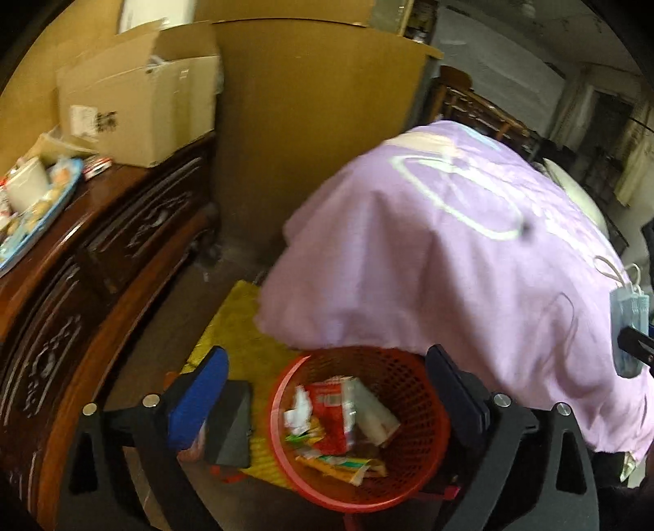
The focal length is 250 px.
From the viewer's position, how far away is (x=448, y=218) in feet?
0.61

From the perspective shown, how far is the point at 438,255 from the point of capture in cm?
18.5

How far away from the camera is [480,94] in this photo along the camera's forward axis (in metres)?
2.10

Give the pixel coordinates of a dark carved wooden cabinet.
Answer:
(102, 253)

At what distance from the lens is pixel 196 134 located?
1.254 ft

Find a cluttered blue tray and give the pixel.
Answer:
(37, 213)

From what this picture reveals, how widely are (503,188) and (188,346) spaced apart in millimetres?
725

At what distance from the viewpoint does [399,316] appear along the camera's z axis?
233 mm

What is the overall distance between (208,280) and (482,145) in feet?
2.69

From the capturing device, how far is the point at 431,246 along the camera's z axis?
0.615 feet

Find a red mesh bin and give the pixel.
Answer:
(413,449)

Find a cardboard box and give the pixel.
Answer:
(139, 102)

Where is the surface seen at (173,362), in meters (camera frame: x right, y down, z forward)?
(-0.390, 0.216, 0.518)

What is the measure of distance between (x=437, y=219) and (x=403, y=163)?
7.6cm

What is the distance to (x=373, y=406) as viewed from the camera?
31.1 centimetres

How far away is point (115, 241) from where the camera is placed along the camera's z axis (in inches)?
11.79

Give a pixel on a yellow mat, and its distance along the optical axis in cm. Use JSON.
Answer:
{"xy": [241, 335], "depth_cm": 45.0}

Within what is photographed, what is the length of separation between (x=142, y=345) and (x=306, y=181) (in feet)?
1.97

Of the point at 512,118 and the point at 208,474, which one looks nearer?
the point at 208,474

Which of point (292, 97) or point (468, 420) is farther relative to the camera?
point (292, 97)

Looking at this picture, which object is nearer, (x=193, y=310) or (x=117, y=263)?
(x=117, y=263)

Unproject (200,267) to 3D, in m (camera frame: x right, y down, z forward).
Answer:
(-0.402, -0.029, 0.717)
